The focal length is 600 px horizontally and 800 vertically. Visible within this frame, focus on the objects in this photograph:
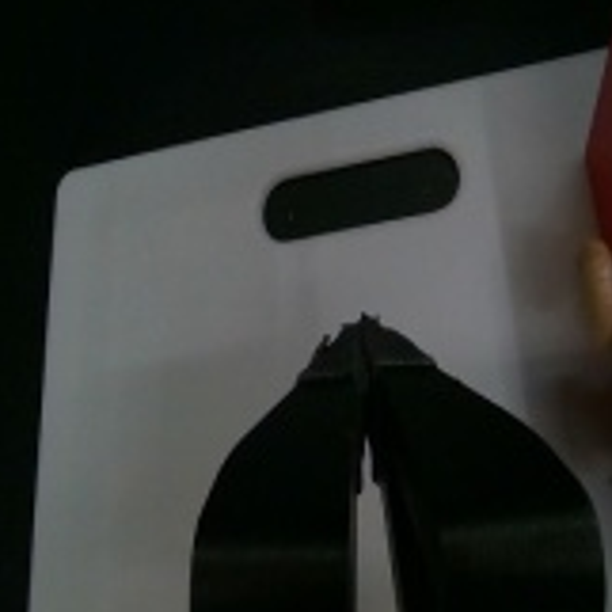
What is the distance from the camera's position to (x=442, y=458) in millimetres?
86

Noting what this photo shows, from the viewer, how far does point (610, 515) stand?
0.194m

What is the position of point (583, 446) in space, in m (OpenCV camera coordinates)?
(0.095, 0.036, 0.201)

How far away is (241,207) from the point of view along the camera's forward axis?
0.863ft

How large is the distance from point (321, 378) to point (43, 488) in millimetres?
178

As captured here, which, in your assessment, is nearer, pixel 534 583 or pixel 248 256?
pixel 534 583

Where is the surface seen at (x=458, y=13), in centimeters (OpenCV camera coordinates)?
(6.9, -10.0, 26.7)

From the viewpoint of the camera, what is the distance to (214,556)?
0.073m

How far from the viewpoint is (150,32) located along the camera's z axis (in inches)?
12.14

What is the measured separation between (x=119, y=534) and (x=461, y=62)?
0.668ft

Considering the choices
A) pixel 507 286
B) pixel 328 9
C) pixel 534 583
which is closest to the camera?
pixel 534 583

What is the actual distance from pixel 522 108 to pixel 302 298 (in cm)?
11.0

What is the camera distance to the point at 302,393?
0.106 m

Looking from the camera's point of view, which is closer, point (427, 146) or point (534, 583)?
point (534, 583)

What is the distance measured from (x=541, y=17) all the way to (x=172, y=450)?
209 mm

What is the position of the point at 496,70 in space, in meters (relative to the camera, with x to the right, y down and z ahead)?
(0.083, -0.077, 0.253)

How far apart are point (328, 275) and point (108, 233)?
10.6 centimetres

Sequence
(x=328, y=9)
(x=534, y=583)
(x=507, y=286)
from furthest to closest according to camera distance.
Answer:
(x=328, y=9) > (x=507, y=286) > (x=534, y=583)

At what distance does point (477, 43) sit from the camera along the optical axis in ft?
0.851

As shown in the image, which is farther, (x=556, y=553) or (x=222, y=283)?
(x=222, y=283)

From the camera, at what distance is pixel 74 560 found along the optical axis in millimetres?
233

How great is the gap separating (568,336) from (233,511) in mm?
172

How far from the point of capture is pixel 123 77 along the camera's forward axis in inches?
11.95
